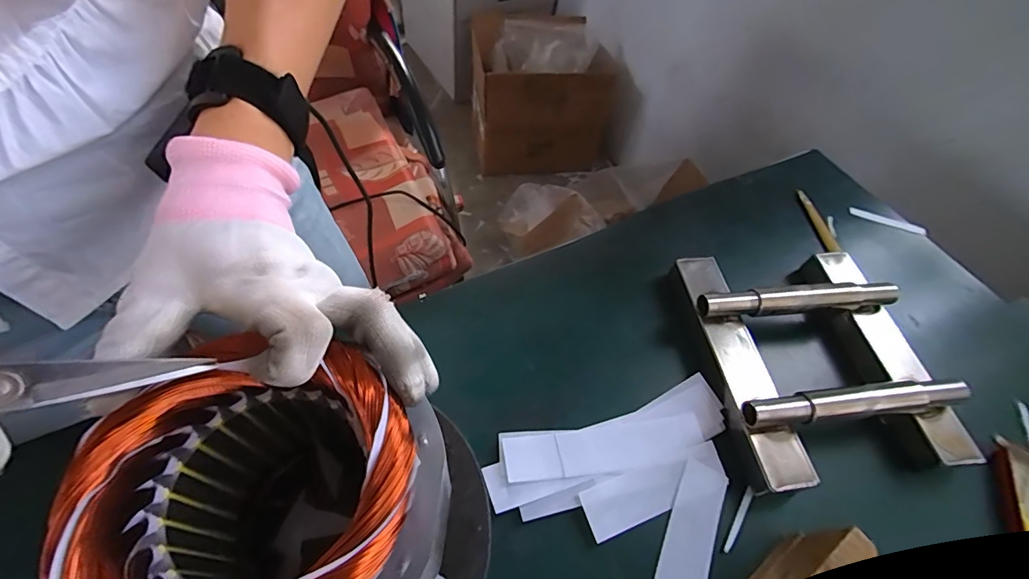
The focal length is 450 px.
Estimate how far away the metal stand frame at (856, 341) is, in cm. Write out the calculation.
Edge pixels: (675, 263), (985, 462)
True span ≈ 30.9 cm
Apparent span = sqrt((985 - 675)^2 + (462 - 263)^2) = 368 px
Distance from the camera = focal length * true span / apparent span = 450 * 30.9 / 368 = 37.8 cm
